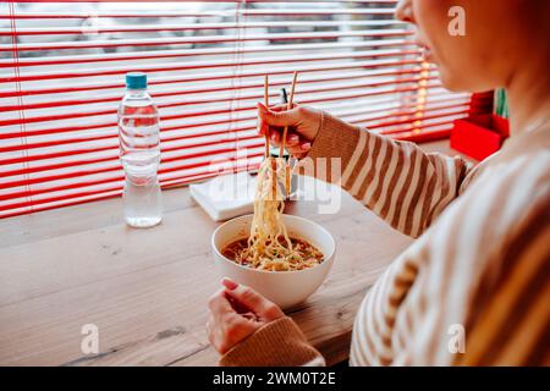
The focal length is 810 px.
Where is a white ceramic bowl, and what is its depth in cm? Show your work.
Location: (276, 280)
Edges: (213, 251), (329, 269)
Size in pixels = √((329 − 213)² + (269 − 251)²) = 117 px
Real size ≈ 14.0 cm
Distance = focal length × real size ÷ size in pixels = 810 × 14.0 ÷ 117 = 96.9 cm
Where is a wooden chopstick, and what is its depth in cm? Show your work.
Location: (287, 108)
Edges: (280, 157), (296, 71)
Size in pixels = √((296 − 280)² + (157 − 71)²) = 87 px
Real size ≈ 11.5 cm
Distance = focal length × real size ÷ size in pixels = 810 × 11.5 ÷ 87 = 107.1 cm
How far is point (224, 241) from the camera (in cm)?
104.0
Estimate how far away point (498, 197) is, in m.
0.713
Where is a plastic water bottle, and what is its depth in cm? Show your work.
Location: (139, 153)
Edges: (136, 72), (143, 227)
Size in pixels = √((143 − 136)² + (227 − 72)²) = 155 px
Real size ≈ 23.2 cm
Distance = focal length × real size ÷ size in pixels = 810 × 23.2 ÷ 155 = 121.2 cm
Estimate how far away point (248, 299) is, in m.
0.916
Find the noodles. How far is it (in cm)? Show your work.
Location: (271, 229)
Edges: (267, 159), (275, 270)
Size in pixels = √((275 − 267)² + (270 − 159)²) = 111 px
Real size ≈ 14.4 cm
Distance = focal length × real size ÷ size in pixels = 810 × 14.4 ÷ 111 = 105.1 cm
